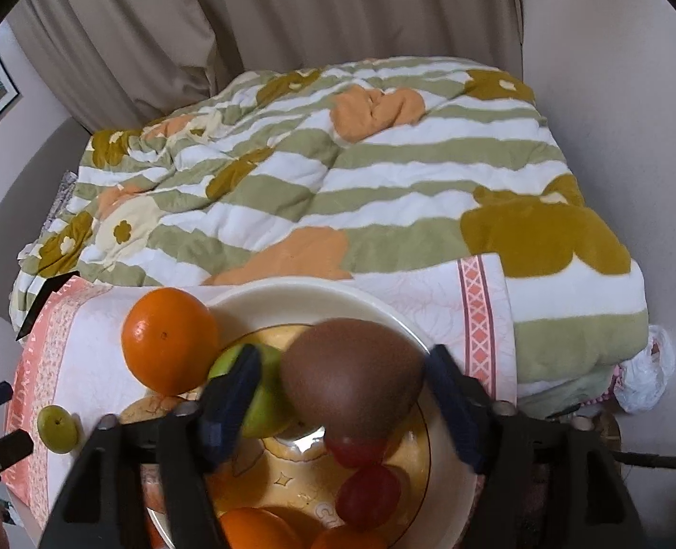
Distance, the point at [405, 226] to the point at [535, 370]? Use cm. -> 24.0
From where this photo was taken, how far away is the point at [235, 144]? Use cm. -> 69.7
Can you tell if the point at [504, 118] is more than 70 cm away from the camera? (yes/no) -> no
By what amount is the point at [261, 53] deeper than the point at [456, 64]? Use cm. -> 23.7
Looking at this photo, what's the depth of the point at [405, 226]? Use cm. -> 37.0
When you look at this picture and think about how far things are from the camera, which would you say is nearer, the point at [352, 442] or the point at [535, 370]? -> point at [352, 442]
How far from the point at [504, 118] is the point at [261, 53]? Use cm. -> 97.3
